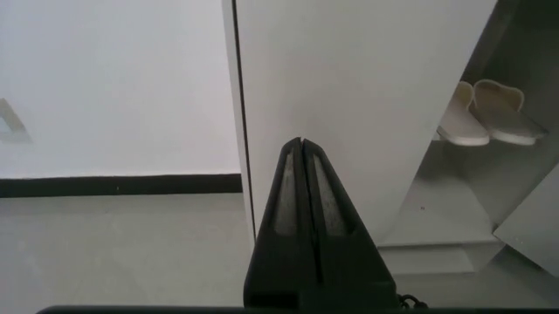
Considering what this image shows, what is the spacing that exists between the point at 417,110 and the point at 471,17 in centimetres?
9.2

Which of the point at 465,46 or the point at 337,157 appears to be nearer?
the point at 465,46

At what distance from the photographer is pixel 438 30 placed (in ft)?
0.80

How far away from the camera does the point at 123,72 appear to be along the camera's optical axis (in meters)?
0.52

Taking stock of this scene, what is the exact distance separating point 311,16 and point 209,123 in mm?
407

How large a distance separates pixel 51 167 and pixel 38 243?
0.556 feet

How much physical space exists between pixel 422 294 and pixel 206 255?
17.16 inches

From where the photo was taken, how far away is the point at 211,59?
0.51 meters

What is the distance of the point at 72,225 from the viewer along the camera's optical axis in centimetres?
65.7

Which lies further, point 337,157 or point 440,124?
point 440,124

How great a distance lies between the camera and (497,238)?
492 millimetres

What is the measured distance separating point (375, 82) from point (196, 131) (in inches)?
16.82

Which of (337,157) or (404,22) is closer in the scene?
(404,22)

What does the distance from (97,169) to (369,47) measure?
0.67 meters

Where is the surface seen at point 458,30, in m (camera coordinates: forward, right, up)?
(0.245, 0.154, 0.111)

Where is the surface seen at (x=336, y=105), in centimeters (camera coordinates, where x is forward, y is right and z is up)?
(28.7, 5.8, 5.4)

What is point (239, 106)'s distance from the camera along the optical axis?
27.4 centimetres

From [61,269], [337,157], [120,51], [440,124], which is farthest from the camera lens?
[61,269]

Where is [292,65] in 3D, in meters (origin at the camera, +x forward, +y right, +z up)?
(0.255, 0.012, 0.084)

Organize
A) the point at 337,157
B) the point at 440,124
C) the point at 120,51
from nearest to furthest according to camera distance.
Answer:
1. the point at 337,157
2. the point at 440,124
3. the point at 120,51

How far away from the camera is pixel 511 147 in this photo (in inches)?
18.57

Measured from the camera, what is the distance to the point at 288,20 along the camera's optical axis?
0.23 m

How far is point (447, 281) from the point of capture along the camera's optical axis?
0.57 meters
